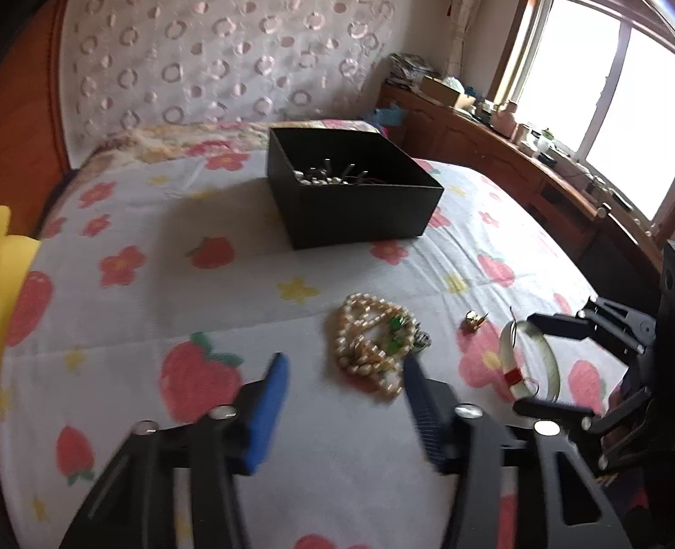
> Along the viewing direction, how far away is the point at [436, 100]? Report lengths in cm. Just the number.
150.9
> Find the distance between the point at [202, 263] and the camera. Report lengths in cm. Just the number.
18.5
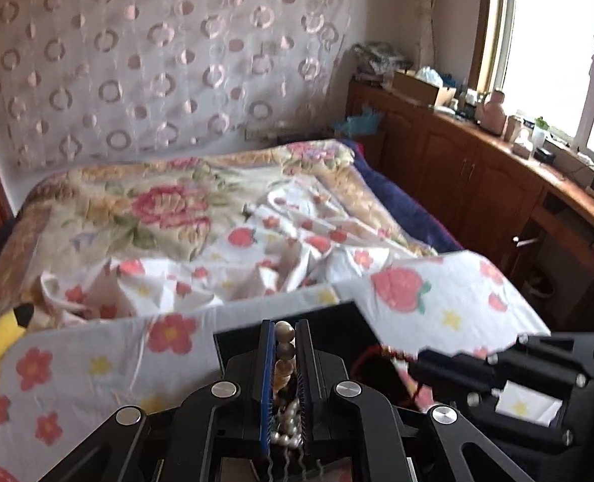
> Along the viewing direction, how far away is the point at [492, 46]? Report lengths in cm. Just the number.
134.1
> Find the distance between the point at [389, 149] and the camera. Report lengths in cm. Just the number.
182.0
